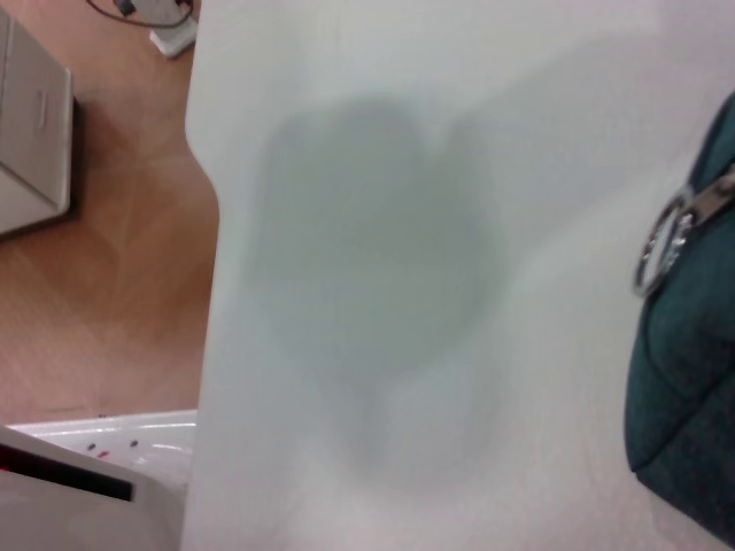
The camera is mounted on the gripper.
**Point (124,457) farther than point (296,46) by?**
About 0.453 meters

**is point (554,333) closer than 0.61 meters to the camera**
Yep

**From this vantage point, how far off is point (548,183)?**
About 0.280 meters

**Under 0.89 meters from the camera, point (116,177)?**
Nope

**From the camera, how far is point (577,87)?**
About 0.295 meters

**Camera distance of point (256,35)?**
About 0.349 meters

